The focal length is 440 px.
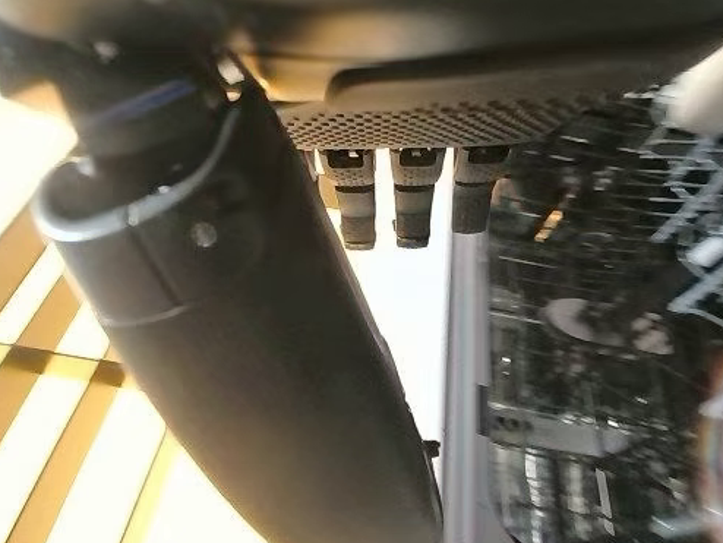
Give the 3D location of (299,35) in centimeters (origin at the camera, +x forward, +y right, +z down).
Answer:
(4.8, -0.6, -2.4)

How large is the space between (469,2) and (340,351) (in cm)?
4.3

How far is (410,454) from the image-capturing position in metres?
0.076

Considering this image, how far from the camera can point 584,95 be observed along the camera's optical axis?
0.060 metres

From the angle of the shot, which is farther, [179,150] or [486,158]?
[486,158]

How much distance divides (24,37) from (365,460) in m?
0.068

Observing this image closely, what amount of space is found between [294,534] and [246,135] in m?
0.065

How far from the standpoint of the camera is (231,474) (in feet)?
0.216

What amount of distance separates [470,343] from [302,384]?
0.806 ft

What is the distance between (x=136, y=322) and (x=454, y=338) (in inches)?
9.93

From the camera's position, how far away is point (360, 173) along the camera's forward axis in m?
0.136

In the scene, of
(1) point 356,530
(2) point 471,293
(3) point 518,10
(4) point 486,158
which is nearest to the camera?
(3) point 518,10

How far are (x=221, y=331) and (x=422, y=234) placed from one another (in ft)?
0.390

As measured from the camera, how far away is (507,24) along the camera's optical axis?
47mm

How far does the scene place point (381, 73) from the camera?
56 millimetres

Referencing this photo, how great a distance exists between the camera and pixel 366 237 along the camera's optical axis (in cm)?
15.6

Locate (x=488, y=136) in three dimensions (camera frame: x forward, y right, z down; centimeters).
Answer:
(8.2, 2.3, -2.4)

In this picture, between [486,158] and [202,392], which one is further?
[486,158]

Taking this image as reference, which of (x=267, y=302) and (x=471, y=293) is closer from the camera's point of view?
(x=267, y=302)

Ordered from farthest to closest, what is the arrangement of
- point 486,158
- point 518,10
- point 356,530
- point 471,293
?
point 471,293 > point 486,158 > point 356,530 > point 518,10

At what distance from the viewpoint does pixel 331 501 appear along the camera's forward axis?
0.232ft

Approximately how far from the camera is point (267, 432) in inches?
2.42

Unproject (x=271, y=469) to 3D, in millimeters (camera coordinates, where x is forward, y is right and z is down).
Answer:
(65, -14, 30)
